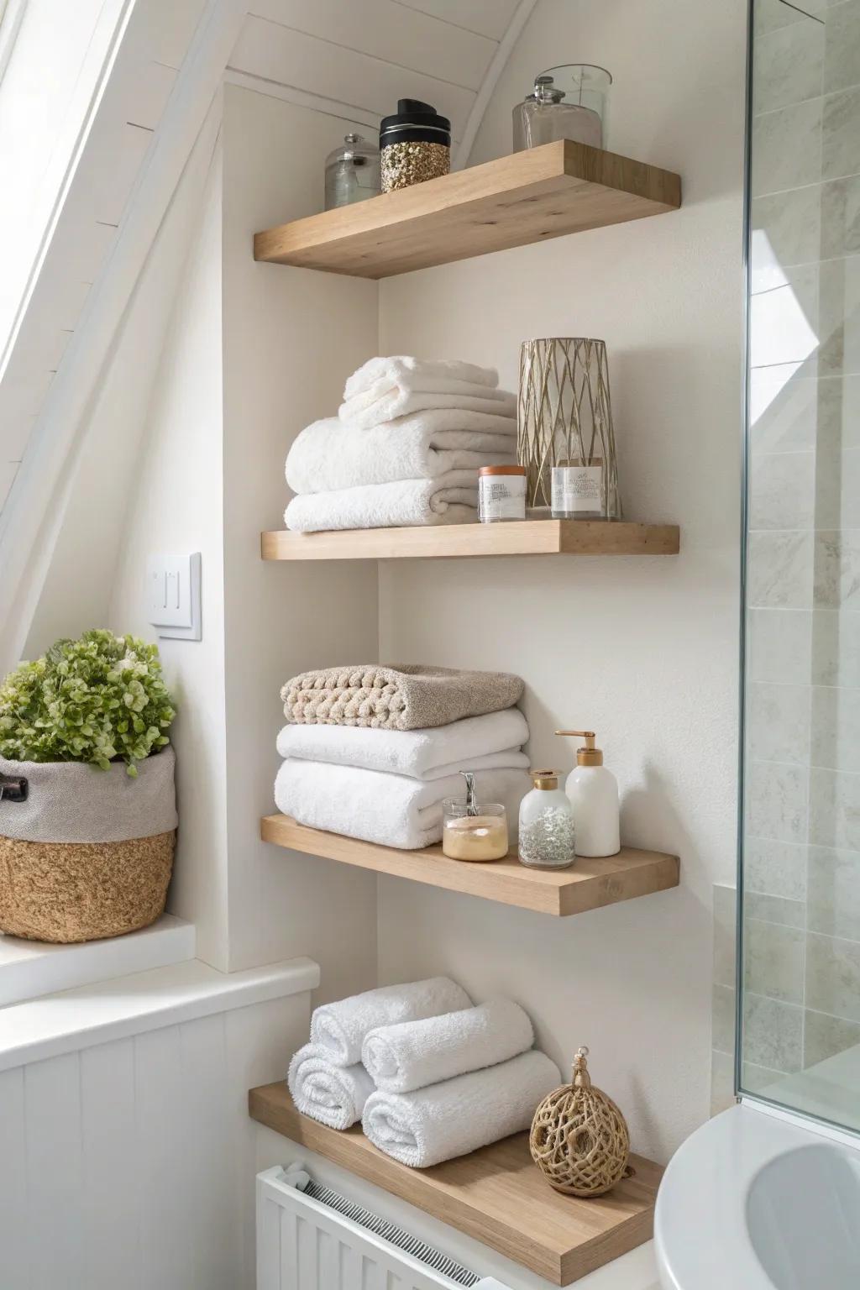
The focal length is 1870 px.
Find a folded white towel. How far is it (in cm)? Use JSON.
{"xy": [385, 801], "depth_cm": 256.3}
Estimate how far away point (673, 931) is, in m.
2.49
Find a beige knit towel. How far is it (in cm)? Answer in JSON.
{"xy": [395, 694], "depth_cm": 255.6}
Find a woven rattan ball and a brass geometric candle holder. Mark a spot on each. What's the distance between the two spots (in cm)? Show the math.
Woven rattan ball: at (580, 1136), depth ≈ 241.2 cm
Brass geometric candle holder: at (566, 416), depth ≈ 245.1 cm
Difference in the image plane ≈ 93.6 cm
Depth difference = 245.1 - 241.2 = 3.9 cm
Total distance = √(difference in the image plane² + depth difference²) = √(93.6² + 3.9²) = 93.7 cm
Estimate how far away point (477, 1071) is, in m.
2.59
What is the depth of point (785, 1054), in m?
2.19
